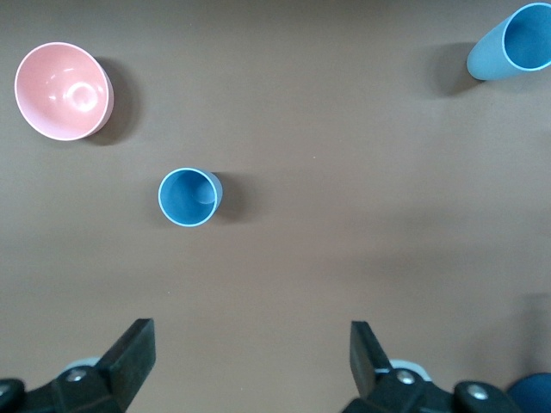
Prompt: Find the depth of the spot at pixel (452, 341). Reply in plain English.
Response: The camera sees the spot at pixel (452, 341) at a depth of 0.583 metres.

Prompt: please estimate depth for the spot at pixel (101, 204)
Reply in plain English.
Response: In camera coordinates, the spot at pixel (101, 204) has a depth of 0.553 metres.

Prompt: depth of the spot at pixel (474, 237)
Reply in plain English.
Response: The camera's distance to the spot at pixel (474, 237) comes out to 0.552 metres.

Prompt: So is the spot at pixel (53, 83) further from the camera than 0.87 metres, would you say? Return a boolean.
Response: false

